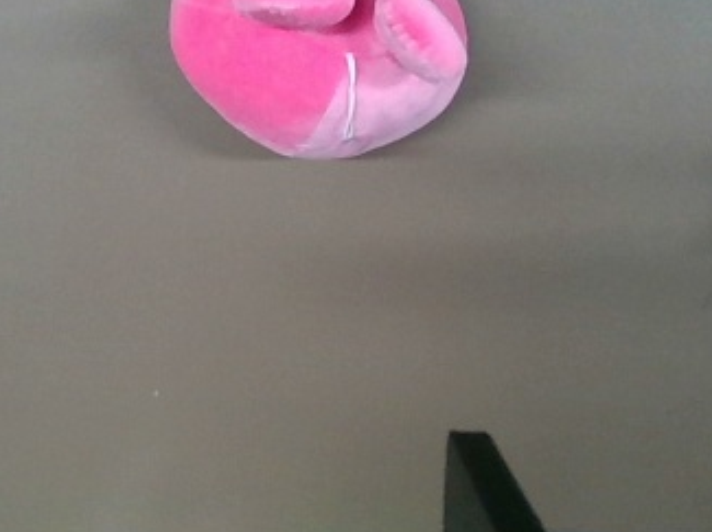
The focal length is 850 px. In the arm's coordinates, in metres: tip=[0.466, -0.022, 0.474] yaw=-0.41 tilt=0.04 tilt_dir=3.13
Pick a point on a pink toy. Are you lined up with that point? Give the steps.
Pink toy: at (318, 33)
Spot straight below the gripper: (260, 185)
Gap right in the picture ≈ 0.036 m
Gap up in the picture ≈ 0.100 m
Picture right, in the arm's axes = (cos(yaw), sin(yaw)) = (cos(-0.41), sin(-0.41)) = (0.917, -0.399)
Picture up, in the arm's axes = (-sin(yaw), cos(yaw)) = (0.399, 0.917)
Move = gap right · picture right + gap up · picture up = 0.036 · (0.917, -0.399) + 0.100 · (0.399, 0.917) = (0.073, 0.077) m
New position = tip + move = (0.466, -0.022) + (0.073, 0.077) = (0.539, 0.055) m
Length of the move = √(0.073² + 0.077²) = 0.106 m
Lined up (within 0.02 m)? 0.106 ≥ 0.02, so no
